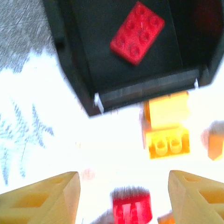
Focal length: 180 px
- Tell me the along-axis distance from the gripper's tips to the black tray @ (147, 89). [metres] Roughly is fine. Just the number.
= 0.08
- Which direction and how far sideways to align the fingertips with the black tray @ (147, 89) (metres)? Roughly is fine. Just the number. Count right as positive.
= 0.02
